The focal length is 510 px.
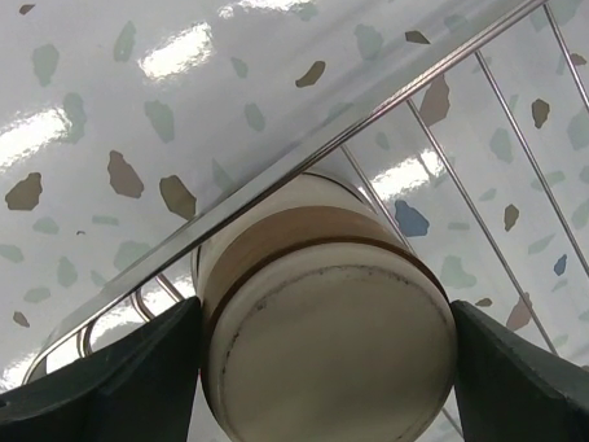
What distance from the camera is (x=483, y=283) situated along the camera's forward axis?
24.6cm

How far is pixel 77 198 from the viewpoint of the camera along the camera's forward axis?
217 millimetres

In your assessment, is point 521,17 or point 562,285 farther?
point 562,285

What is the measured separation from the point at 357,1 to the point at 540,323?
0.182 meters

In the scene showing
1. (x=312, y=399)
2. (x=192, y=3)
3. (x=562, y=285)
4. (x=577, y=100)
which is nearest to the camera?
(x=312, y=399)

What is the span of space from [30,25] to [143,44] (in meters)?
0.039

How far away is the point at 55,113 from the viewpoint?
0.206 meters

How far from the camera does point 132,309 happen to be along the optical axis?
235mm

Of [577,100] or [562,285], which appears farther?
[562,285]

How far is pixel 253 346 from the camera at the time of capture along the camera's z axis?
118 mm

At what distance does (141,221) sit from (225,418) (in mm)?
121

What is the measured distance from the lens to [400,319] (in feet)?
0.397

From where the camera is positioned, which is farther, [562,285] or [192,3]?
[562,285]

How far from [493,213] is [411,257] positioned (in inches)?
5.07

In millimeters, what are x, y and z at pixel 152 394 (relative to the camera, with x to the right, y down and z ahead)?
(-30, 37, 108)

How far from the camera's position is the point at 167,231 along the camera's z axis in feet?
0.737

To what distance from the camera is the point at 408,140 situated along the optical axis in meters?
0.220

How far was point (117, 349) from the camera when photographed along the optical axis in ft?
0.353

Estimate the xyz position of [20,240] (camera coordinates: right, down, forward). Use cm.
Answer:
(-11.5, 0.8, 22.1)

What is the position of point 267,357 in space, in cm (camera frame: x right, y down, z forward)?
(-0.6, 3.2, 11.9)

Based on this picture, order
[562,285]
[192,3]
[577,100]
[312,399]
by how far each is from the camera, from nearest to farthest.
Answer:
[312,399]
[192,3]
[577,100]
[562,285]

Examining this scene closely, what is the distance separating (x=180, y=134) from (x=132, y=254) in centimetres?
5.7

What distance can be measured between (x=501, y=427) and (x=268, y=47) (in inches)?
6.37
